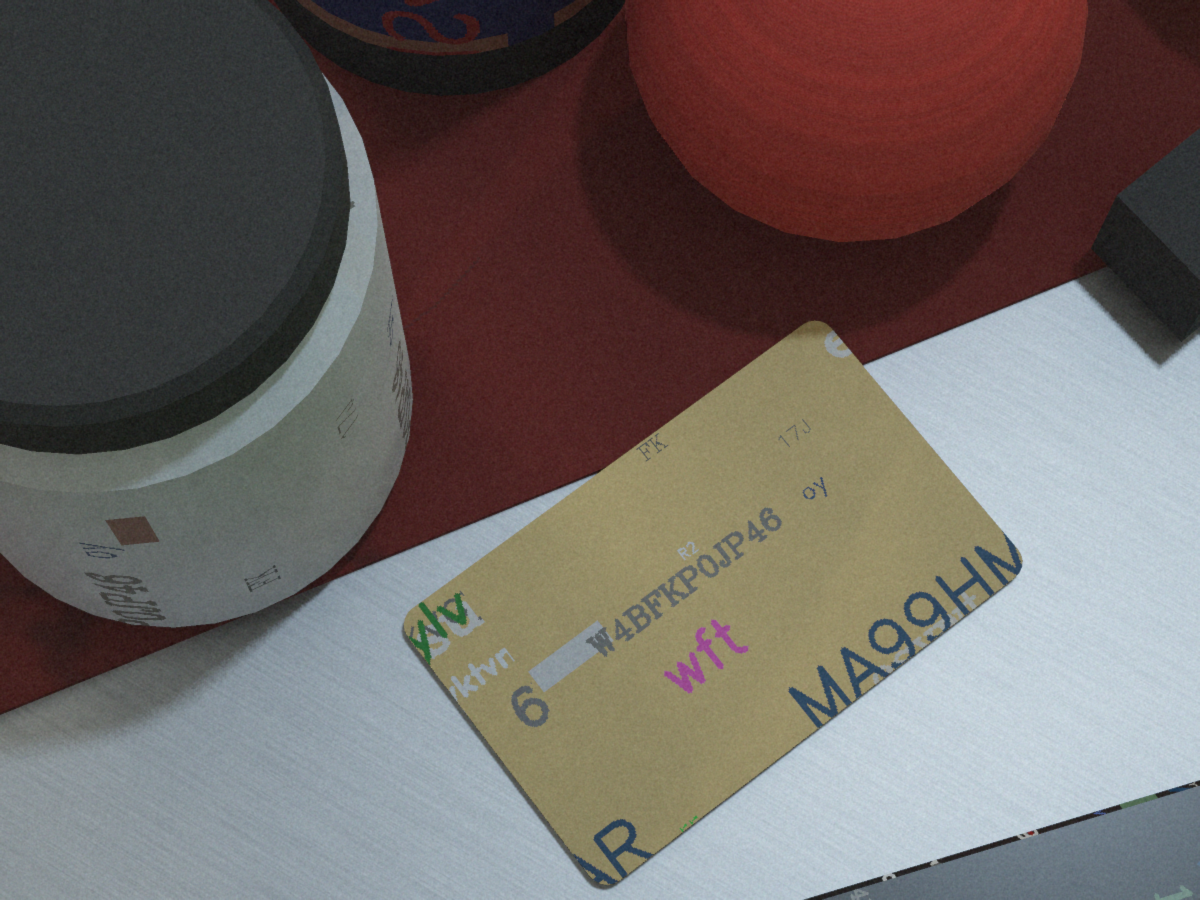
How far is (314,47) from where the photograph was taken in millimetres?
428

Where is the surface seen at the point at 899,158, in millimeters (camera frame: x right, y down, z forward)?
(44, -43, 370)

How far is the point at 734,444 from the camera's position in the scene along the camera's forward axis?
406 mm

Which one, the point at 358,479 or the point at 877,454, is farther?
the point at 877,454

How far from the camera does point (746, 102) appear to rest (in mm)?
369

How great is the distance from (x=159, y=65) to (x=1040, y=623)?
0.17 m

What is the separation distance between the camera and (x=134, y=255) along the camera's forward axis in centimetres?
31.2

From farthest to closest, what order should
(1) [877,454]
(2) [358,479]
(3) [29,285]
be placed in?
(1) [877,454], (2) [358,479], (3) [29,285]

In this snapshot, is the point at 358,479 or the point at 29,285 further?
the point at 358,479

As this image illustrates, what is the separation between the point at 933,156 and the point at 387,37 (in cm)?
9.5

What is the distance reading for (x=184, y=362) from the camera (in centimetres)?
30.8

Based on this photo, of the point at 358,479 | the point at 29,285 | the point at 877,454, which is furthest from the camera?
the point at 877,454

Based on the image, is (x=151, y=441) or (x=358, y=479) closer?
(x=151, y=441)

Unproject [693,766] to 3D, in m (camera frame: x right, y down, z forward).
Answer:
(0.015, 0.049, 0.390)

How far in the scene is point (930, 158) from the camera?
371 mm

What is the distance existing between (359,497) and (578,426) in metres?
0.04

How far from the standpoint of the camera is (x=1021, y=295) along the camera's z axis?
41.5 cm

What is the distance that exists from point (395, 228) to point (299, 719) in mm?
84

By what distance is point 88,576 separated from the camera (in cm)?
36.6

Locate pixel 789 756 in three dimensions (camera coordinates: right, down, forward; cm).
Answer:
(3.0, 4.8, 39.2)

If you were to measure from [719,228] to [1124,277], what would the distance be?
6.7 cm

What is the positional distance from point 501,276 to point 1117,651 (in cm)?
11.7

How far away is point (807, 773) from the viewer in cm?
39.2
